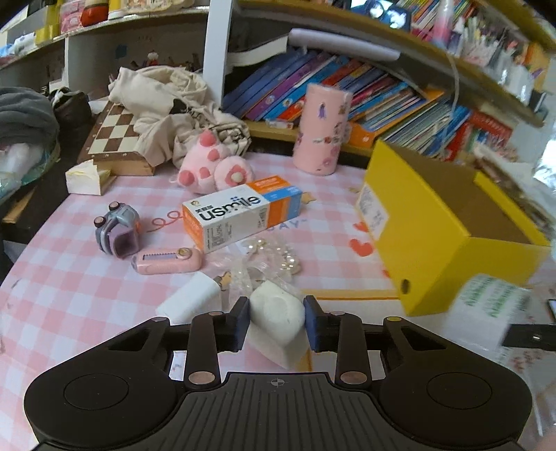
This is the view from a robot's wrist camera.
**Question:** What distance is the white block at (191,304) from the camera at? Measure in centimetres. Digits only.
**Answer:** 18.3

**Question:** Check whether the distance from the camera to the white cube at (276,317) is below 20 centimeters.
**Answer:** Yes.

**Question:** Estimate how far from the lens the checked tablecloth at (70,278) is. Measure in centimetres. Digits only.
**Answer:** 21.7

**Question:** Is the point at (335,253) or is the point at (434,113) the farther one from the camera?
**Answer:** point at (434,113)

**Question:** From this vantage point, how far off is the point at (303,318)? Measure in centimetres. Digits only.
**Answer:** 13.3

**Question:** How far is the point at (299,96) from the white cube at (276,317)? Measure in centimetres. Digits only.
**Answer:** 52.7

